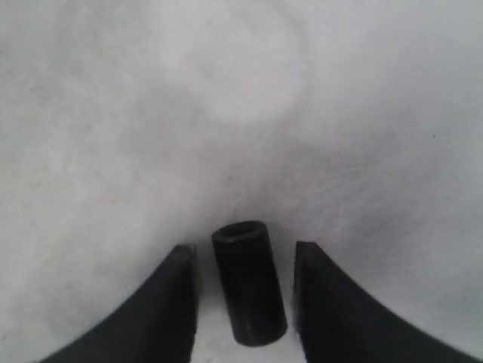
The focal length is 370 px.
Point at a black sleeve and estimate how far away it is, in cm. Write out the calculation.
Location: (249, 290)
Edges: (237, 222), (263, 346)
Apparent size = √((263 - 237)² + (346 - 222)²) = 127 px
Physical size ≈ 3.9 cm
Distance from the camera = focal length × physical size / apparent size = 370 × 3.9 / 127 = 11.4 cm
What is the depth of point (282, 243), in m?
0.131
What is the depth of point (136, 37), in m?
0.114
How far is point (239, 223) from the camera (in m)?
0.126
